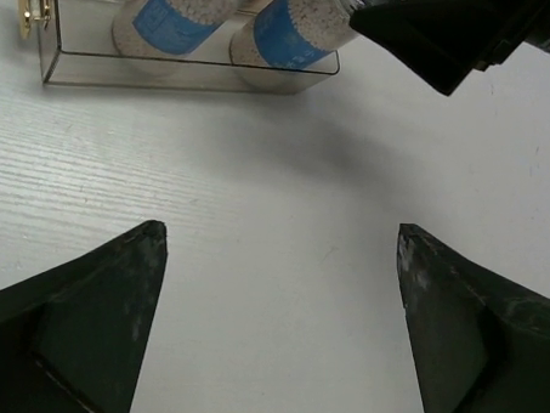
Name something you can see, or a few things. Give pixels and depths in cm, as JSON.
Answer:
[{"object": "rack", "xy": [75, 66], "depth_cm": 30.9}]

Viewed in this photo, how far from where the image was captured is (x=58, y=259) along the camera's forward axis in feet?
1.07

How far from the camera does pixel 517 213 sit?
24.88 inches

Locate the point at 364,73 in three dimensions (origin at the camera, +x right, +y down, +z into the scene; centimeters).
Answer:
(9.8, -14.5, 50.7)

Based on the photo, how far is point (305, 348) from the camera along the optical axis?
421mm

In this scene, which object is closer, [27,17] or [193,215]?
[27,17]

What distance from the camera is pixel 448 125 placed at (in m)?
0.57

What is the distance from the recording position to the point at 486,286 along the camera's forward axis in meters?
0.09

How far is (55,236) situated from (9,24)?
0.15 meters

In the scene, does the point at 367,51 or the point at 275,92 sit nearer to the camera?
the point at 275,92

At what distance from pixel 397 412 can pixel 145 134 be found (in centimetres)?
35.2

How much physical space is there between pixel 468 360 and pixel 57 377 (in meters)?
0.07

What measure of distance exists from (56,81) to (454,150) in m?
0.45

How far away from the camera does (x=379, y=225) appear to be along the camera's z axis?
48.9 centimetres

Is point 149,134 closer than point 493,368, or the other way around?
point 493,368

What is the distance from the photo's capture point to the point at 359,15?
0.29 m

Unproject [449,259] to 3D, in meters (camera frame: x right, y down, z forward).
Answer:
(0.040, 0.012, 0.108)

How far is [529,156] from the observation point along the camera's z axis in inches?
26.44
